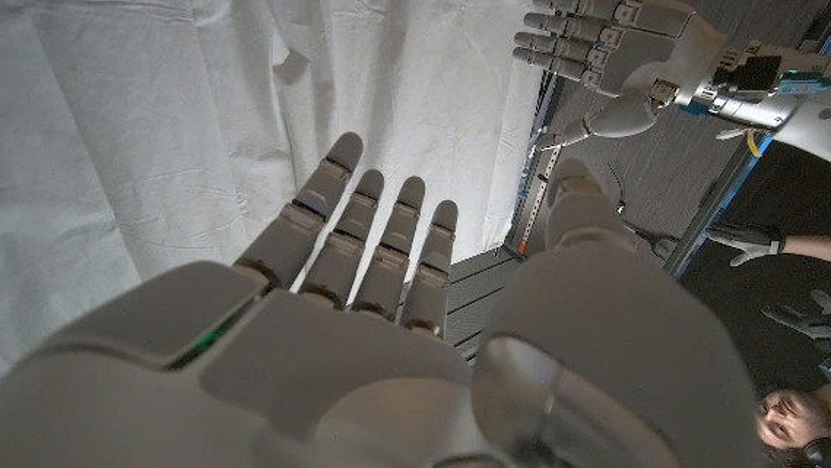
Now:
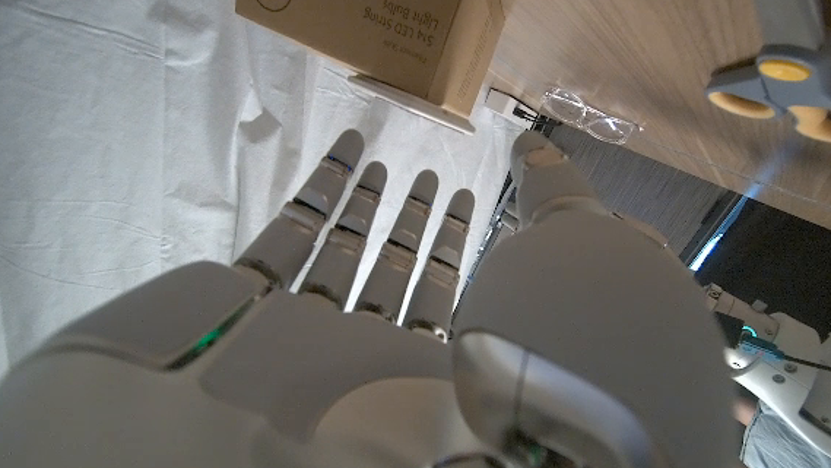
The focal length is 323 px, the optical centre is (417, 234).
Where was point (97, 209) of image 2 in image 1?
[181, 179]
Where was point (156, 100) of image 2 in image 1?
[198, 63]
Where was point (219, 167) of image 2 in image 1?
[266, 117]
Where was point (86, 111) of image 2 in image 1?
[148, 89]
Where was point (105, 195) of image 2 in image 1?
[184, 164]
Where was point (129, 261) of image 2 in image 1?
[218, 220]
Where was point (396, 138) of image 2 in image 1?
[421, 45]
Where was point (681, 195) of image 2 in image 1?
[763, 30]
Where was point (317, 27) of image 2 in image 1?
out of view
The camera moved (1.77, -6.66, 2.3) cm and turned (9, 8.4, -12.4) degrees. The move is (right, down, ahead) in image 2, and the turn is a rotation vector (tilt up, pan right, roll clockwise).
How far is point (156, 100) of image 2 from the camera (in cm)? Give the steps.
Same point in image 1: (198, 63)
Lens distortion: small, but non-square pixels can throw off triangulation
Depth by eye: about 49.8 cm
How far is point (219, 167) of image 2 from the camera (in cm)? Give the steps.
Same point in image 1: (266, 117)
Lens distortion: small, but non-square pixels can throw off triangulation
Depth by eye: about 58.5 cm
